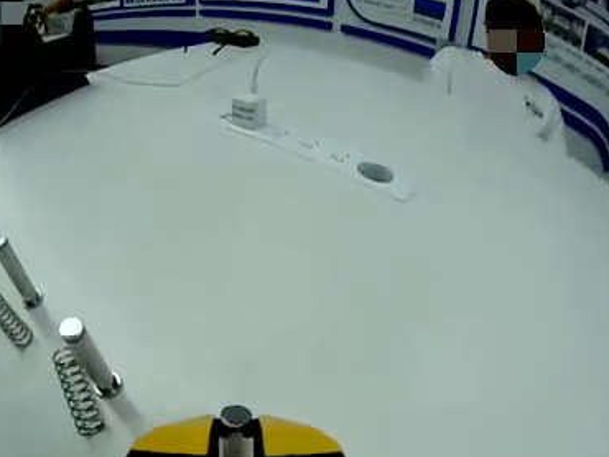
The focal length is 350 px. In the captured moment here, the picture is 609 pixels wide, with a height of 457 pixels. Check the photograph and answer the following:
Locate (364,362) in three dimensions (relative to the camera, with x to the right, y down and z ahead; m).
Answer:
(0.037, 0.077, 0.191)

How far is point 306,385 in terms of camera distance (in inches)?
6.88

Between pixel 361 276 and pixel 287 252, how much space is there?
57 millimetres

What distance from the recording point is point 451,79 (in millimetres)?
945

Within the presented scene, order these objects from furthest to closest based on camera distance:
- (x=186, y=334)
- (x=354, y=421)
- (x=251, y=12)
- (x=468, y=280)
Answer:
(x=251, y=12)
(x=468, y=280)
(x=186, y=334)
(x=354, y=421)

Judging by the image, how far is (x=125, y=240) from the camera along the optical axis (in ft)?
0.779

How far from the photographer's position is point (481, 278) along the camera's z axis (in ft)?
0.866

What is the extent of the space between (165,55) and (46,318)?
80.2 cm

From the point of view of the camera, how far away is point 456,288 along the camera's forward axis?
25.1cm

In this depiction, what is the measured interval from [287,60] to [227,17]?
6.431ft

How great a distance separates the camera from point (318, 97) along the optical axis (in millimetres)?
544

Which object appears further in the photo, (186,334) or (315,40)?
(315,40)

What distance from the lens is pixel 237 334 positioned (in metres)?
0.193

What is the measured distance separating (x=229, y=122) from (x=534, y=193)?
17.18 inches

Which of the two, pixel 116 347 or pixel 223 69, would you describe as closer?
pixel 116 347

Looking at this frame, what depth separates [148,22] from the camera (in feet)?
8.623

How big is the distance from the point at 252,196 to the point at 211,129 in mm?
156

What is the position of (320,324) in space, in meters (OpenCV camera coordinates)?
(0.011, 0.058, 0.207)

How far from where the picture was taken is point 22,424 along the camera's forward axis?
0.116 m

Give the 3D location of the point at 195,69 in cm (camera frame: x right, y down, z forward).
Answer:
(-21.1, -33.3, 63.8)

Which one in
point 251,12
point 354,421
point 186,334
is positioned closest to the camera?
point 354,421

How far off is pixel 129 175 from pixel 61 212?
0.259ft

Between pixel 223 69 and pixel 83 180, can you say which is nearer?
pixel 83 180
